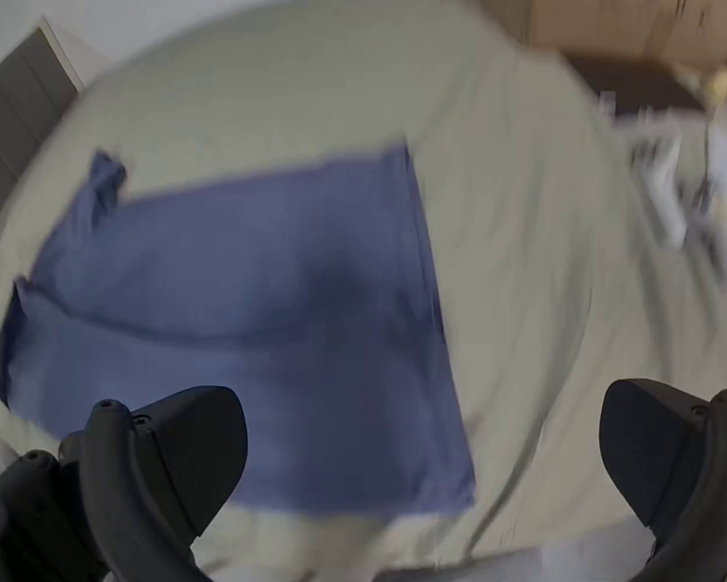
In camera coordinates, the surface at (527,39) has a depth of 37.4 centimeters.
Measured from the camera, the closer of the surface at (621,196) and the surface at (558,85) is the surface at (621,196).
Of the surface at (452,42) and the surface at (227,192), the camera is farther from the surface at (452,42).
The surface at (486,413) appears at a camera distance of 22.8 centimeters.
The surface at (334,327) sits 27.8 centimeters from the camera.
